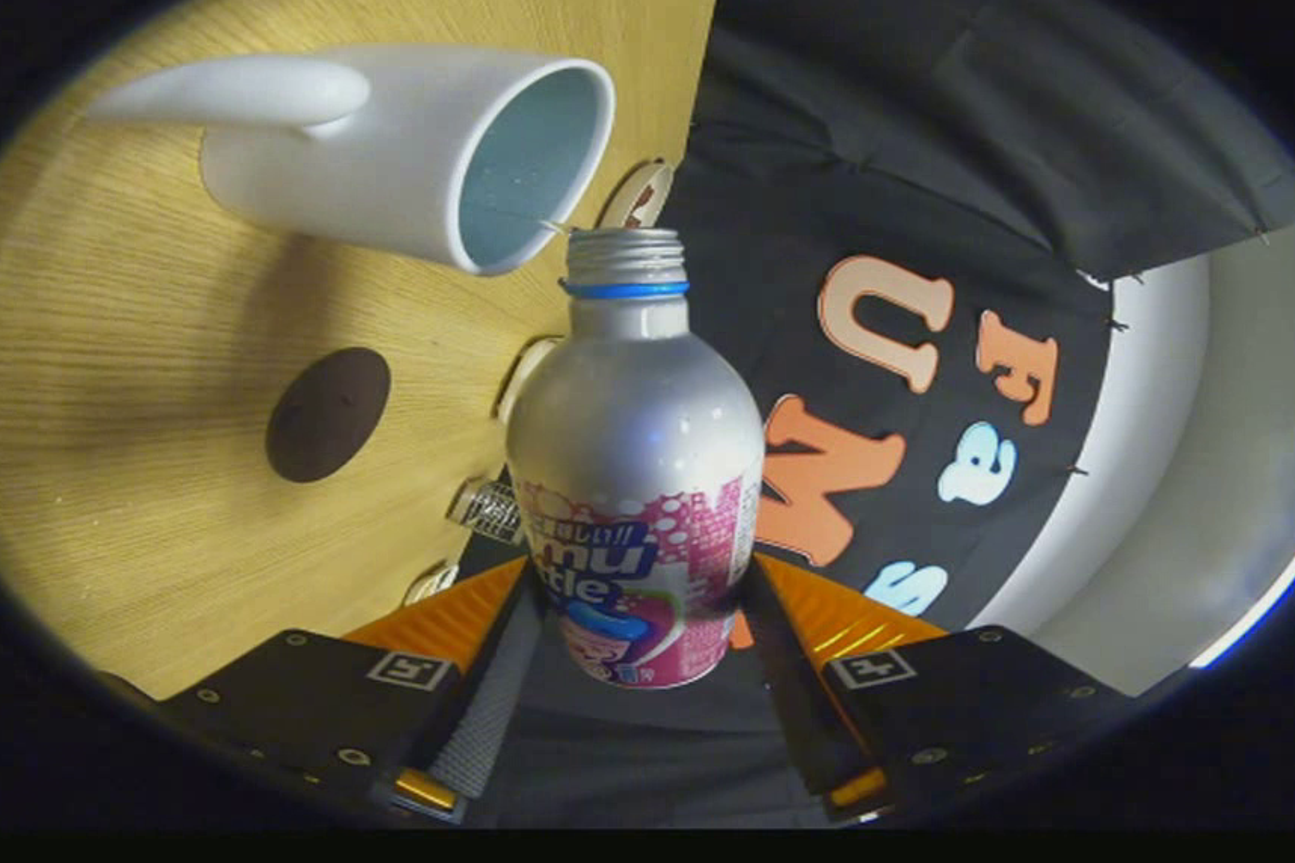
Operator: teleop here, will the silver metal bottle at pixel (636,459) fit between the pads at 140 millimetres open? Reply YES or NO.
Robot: YES
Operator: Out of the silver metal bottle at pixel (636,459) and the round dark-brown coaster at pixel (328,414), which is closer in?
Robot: The silver metal bottle
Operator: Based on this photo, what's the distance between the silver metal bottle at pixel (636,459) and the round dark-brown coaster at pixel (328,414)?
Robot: ~25.4 centimetres
